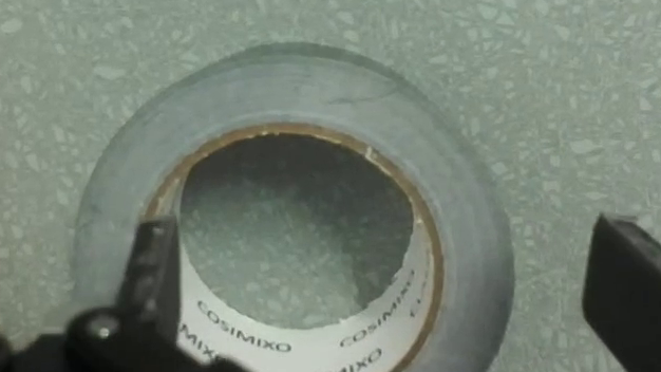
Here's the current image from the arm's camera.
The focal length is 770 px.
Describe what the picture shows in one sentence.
A roll of grey tape with a printed white inner core lies on a speckled grey-green surface, with dark gripper fingers at the left and right.
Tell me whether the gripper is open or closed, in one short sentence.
The gripper is open.
For this image, determine the depth of the spot at (177, 315). Report lengths in cm.
15.1 centimetres
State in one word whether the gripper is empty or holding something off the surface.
Empty
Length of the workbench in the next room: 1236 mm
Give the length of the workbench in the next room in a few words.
1236 mm
